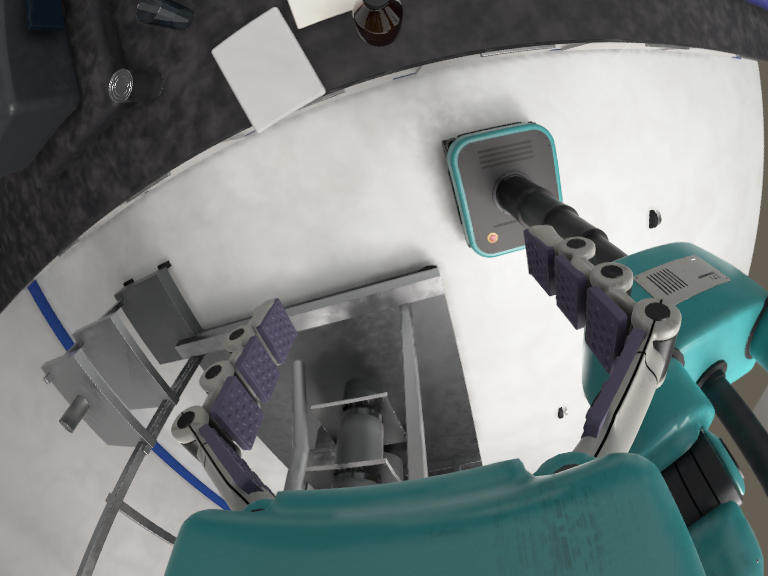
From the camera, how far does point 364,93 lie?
51.46 inches

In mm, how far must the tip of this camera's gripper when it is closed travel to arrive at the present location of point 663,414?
347

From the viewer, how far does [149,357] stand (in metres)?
2.124

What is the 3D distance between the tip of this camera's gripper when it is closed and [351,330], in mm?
1652

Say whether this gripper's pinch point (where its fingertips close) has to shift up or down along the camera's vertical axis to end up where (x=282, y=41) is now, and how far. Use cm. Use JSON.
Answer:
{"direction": "up", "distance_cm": 45.9}

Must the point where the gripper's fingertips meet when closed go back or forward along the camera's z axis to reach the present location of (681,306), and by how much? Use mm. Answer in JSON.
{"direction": "forward", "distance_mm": 205}

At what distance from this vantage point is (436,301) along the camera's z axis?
1679mm

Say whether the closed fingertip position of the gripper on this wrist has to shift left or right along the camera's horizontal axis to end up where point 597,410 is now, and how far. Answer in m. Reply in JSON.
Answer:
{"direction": "right", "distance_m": 0.034}

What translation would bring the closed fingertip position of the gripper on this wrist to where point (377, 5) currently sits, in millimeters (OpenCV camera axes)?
(-17, -371, 176)

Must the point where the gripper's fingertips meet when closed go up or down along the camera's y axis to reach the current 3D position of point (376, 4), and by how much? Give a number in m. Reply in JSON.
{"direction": "up", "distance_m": 0.372}

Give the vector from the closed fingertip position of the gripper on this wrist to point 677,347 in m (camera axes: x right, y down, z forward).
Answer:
(0.387, 0.082, 0.168)

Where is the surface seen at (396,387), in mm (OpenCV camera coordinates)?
(77, 616, 1987)

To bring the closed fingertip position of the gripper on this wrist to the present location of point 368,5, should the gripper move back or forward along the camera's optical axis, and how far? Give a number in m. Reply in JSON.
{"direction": "forward", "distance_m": 0.180}

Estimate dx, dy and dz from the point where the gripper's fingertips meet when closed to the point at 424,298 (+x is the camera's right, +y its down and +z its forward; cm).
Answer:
(18.4, 5.1, 141.7)

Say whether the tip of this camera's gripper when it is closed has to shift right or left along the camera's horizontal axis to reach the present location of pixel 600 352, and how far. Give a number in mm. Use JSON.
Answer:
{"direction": "right", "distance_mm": 57}

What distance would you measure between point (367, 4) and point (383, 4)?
0.021 meters

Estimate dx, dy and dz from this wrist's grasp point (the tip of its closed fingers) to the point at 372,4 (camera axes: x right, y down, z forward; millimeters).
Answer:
(-24, -372, 175)

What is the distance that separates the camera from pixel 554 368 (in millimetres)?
2097
